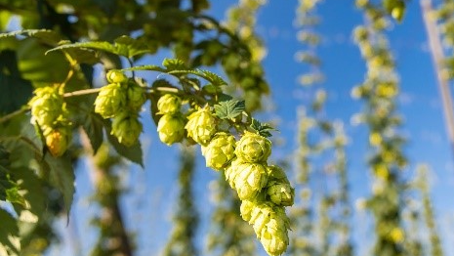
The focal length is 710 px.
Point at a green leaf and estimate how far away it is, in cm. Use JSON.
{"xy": [115, 48], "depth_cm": 52.6}
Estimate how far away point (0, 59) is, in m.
0.67
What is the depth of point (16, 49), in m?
0.68
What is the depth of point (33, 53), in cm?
67.1
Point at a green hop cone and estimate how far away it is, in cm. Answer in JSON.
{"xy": [270, 228], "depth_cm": 42.9}
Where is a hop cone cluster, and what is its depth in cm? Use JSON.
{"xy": [121, 106], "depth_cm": 52.3}
